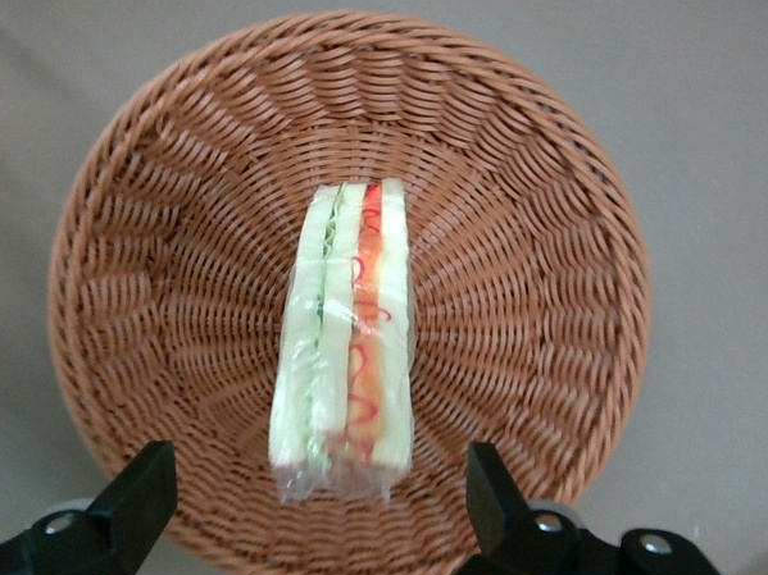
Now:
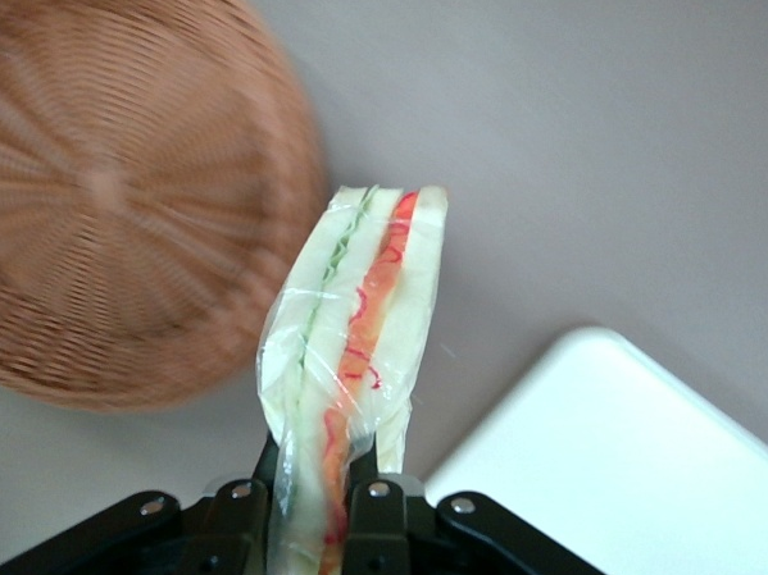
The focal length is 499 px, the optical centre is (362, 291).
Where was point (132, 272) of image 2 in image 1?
hidden
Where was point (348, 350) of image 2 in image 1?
moved
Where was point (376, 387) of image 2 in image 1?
moved
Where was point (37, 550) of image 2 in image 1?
on the gripper
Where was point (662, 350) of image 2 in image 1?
out of view
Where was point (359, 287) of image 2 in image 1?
moved
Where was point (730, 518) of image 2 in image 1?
out of view
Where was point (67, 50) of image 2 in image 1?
[330, 163]
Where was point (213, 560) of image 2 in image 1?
on the gripper
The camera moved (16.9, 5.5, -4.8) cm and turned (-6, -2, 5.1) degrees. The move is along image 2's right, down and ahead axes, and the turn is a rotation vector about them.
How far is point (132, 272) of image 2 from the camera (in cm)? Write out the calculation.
In image 1: hidden, so can't triangulate
Estimated depth ≈ 34.7 cm
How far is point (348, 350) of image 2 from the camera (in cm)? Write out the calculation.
In image 1: it moved, so can't triangulate
Estimated depth ≈ 14.9 cm
